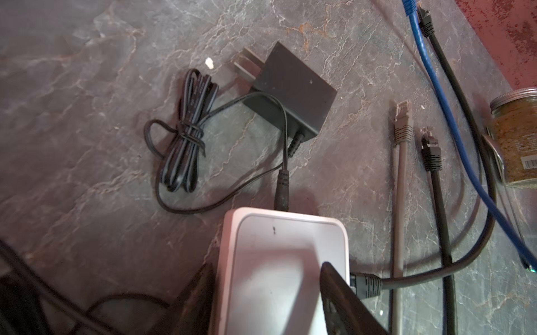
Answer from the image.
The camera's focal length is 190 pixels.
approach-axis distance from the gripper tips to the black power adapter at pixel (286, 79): 6.1 centimetres
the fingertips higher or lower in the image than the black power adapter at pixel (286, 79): lower
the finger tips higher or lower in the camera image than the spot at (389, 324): higher
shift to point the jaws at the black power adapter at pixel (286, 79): 1.3 centimetres to the right / 8.0 centimetres up
